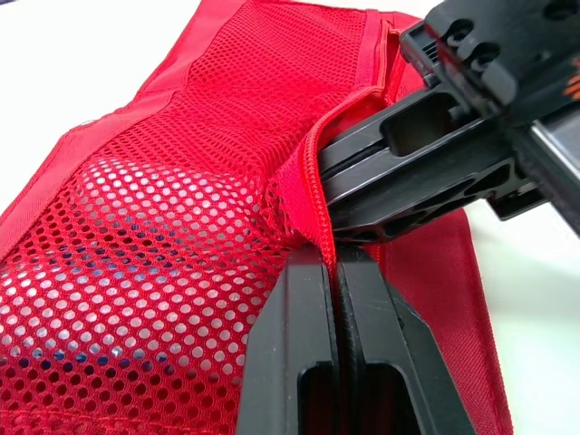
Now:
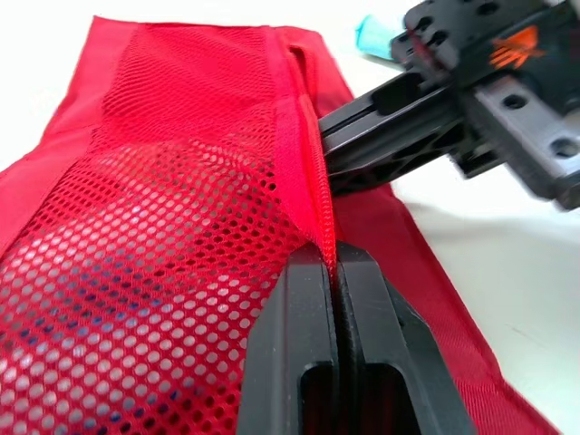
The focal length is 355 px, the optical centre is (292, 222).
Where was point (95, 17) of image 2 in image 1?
out of view
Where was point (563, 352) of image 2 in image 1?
out of view
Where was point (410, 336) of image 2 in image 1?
on the gripper
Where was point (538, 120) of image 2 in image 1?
out of view
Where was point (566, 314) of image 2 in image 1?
out of view
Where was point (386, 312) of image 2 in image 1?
on the gripper
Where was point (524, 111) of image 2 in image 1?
out of view
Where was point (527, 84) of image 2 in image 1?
out of view
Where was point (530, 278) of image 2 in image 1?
out of view
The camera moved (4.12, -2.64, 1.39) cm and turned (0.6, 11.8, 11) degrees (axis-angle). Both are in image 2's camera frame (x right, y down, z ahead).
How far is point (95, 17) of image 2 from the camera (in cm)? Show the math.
In image 1: out of view, so can't triangulate
Depth by eye ≈ 26.1 cm
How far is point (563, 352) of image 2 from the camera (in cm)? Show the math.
In image 1: out of view, so can't triangulate
Depth by eye ≈ 12.2 cm
